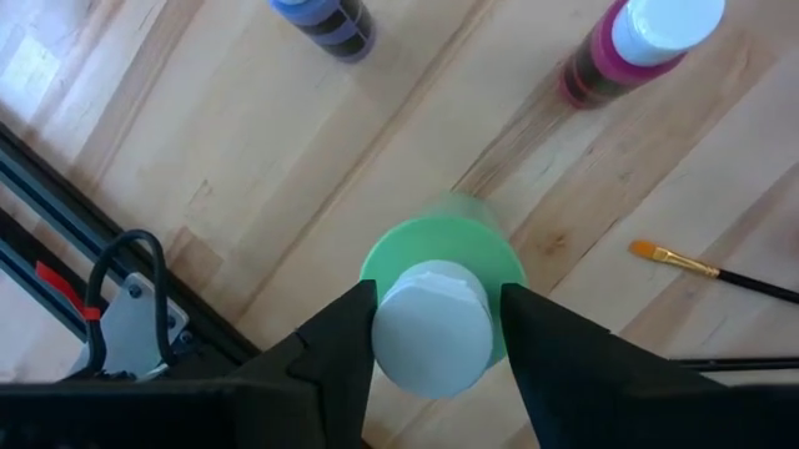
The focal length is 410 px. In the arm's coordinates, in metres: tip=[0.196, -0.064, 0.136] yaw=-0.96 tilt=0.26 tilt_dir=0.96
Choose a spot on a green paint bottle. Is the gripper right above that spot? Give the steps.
Green paint bottle: pixel (440, 289)
Going straight down, the gripper lands at: (440, 298)
Offset right in the picture ≈ 0.000 m
Offset up in the picture ≈ 0.009 m
Picture right, in the arm's axes = (cos(yaw), sin(yaw)) = (cos(-0.96), sin(-0.96)) = (0.574, -0.819)
Picture up, in the arm's axes = (-sin(yaw), cos(yaw)) = (0.819, 0.574)
Move = offset right × picture right + offset up × picture up = 0.000 × (0.574, -0.819) + 0.009 × (0.819, 0.574) = (0.007, 0.005) m
Goal = tip + move = (0.196, -0.064) + (0.007, 0.005) = (0.203, -0.059) m
Length of the move = √(0.007² + 0.005²) = 0.009 m
Lined up (within 0.02 m)? 0.009 < 0.02, so yes
